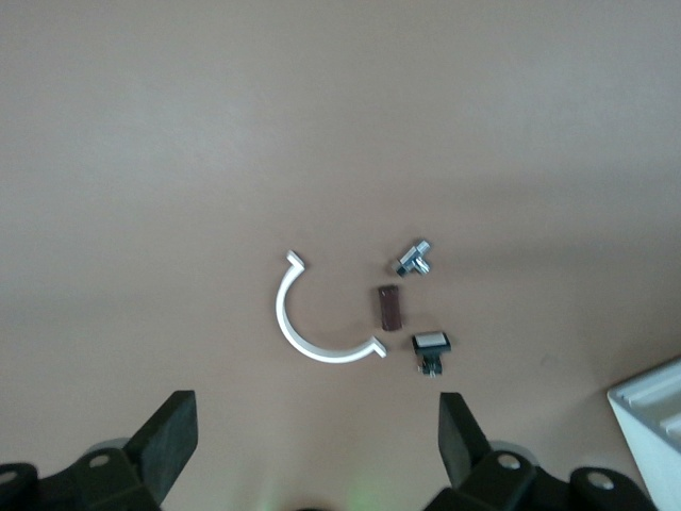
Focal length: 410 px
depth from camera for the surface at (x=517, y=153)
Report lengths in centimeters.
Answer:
Roughly 55.1 cm
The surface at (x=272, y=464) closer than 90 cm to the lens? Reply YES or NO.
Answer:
YES
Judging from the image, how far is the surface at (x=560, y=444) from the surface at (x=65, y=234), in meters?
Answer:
Roughly 0.815 m
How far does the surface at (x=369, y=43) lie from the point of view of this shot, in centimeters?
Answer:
Roughly 51.9 cm
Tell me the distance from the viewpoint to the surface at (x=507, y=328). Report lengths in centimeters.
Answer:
Roughly 60.9 cm
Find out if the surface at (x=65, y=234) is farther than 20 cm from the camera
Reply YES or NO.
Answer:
YES
